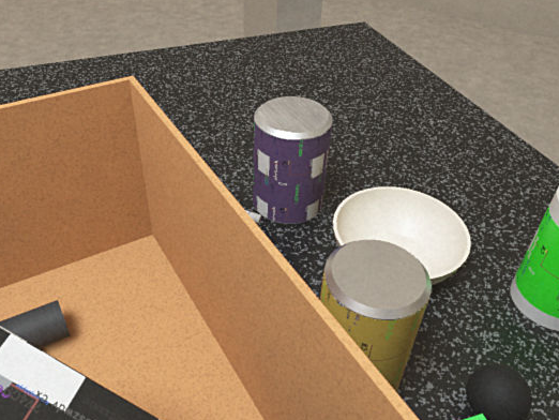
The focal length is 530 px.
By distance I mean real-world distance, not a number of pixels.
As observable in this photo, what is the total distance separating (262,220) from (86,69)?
1.396 feet

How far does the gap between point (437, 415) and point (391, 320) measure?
12.9 cm

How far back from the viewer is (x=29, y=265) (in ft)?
1.51

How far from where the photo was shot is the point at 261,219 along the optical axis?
1.790ft

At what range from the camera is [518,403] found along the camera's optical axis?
0.36 m

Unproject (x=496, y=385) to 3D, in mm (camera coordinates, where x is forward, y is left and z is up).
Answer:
(368, -147, -119)

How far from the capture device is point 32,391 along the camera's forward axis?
212mm

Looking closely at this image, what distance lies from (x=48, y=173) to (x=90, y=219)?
0.06 m

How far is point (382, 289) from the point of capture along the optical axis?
32.0cm

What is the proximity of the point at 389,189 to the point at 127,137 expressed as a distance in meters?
0.26

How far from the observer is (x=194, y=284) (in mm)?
433

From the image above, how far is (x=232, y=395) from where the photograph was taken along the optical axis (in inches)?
15.46

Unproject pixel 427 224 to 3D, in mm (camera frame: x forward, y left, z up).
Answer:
(524, -145, -14)

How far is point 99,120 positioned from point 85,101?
21 mm

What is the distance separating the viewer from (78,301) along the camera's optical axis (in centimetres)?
45.1

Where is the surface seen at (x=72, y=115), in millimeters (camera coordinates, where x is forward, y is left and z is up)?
(399, 159, 73)

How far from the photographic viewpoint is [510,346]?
44.2 cm

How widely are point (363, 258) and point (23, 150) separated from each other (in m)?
0.27
